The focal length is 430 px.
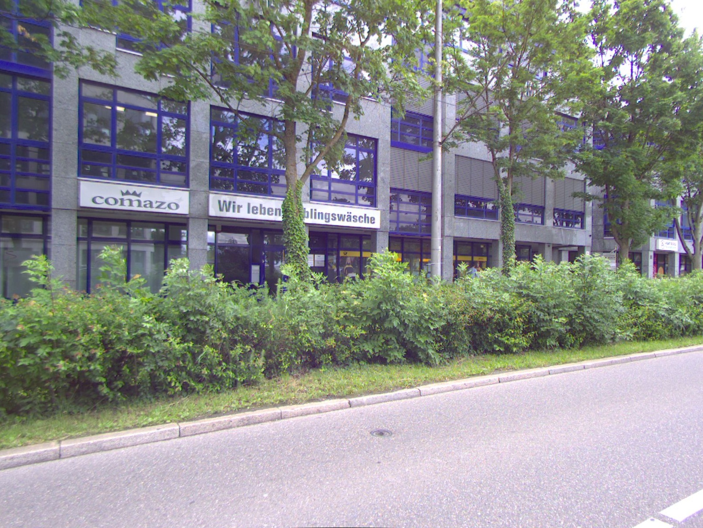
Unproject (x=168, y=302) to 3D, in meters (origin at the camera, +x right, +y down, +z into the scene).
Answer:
(-2.13, 0.43, 5.02)

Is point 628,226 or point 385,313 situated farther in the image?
point 628,226

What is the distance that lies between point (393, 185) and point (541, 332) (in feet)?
39.8

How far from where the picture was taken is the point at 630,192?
19.0 meters

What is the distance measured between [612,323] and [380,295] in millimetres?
5933

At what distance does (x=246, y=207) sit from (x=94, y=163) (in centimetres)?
467

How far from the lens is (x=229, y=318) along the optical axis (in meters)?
5.25

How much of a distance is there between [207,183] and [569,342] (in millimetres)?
11705

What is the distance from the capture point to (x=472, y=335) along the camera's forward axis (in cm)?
769

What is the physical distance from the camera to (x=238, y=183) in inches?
596

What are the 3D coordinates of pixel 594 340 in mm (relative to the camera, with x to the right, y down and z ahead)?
(5126, 1546, 9188)

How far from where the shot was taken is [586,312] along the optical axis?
28.1 ft

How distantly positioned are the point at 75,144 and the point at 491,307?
40.6ft

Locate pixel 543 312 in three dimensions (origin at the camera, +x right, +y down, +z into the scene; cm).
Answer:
(351, 84, 796)

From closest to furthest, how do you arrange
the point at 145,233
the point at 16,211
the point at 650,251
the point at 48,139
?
the point at 48,139 → the point at 16,211 → the point at 145,233 → the point at 650,251

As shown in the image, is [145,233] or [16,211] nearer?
[16,211]

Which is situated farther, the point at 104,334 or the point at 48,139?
the point at 48,139

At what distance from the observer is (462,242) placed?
29179 mm

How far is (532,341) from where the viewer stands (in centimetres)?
816

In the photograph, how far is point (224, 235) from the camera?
17.4 metres

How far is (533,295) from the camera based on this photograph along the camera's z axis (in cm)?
824

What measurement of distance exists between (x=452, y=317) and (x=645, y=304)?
5739mm

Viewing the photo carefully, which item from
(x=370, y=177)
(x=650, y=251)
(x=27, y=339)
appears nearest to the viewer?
(x=27, y=339)
